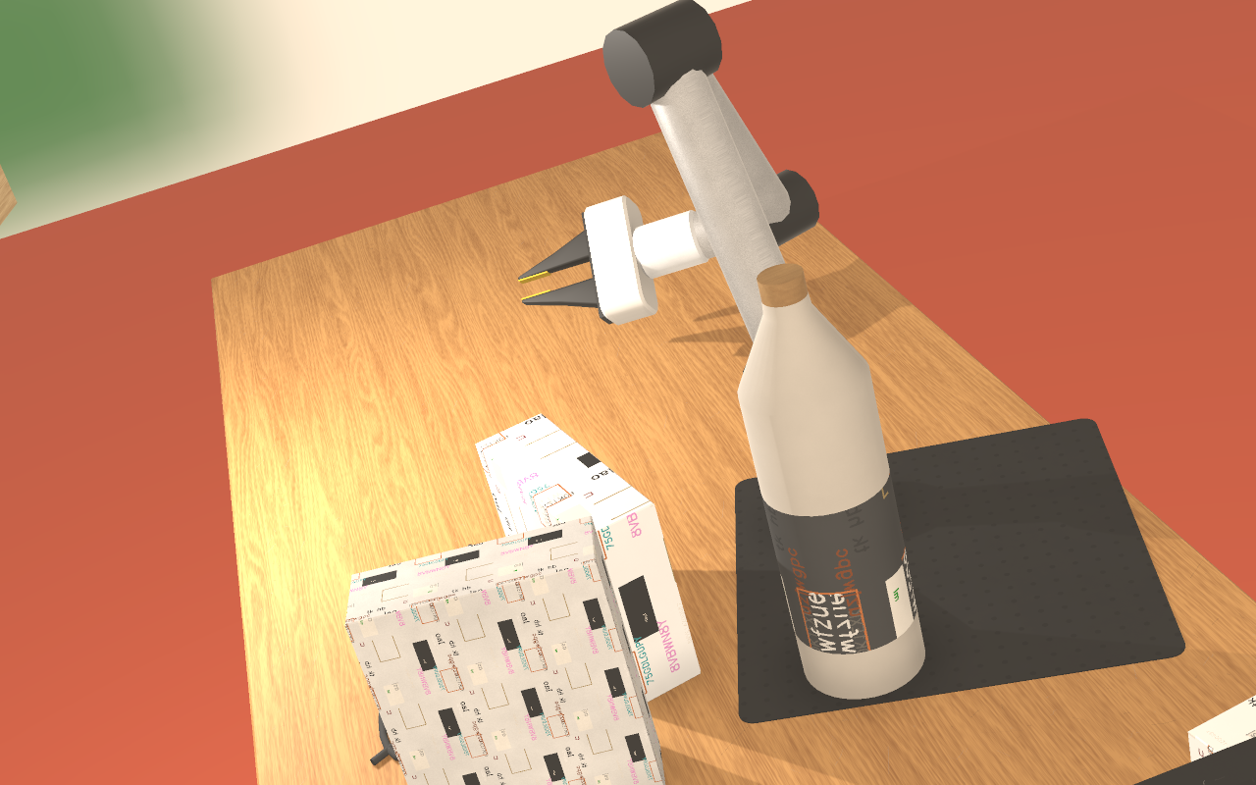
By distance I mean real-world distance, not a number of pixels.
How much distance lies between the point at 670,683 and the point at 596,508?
149 millimetres

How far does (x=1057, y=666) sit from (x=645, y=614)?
0.287 meters

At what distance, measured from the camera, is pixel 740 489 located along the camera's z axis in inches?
56.41

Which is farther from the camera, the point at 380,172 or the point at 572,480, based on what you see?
the point at 380,172

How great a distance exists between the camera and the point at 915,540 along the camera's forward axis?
1304 mm

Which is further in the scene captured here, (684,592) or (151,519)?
(151,519)

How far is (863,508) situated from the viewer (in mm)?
1086

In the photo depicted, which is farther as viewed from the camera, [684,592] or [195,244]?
[195,244]

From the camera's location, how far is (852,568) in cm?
110.3

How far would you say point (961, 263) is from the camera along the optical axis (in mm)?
3550

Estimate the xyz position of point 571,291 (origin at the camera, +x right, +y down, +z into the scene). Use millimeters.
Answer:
(-55, -98, 1606)

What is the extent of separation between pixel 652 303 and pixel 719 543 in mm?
303

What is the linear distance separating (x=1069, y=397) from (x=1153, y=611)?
1.865m

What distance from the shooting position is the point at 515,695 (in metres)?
1.064

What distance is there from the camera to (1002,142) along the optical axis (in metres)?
4.079

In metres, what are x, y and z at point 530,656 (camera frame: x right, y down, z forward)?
(-0.062, 0.168, 1.052)

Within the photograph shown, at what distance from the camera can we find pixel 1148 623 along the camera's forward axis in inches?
45.30
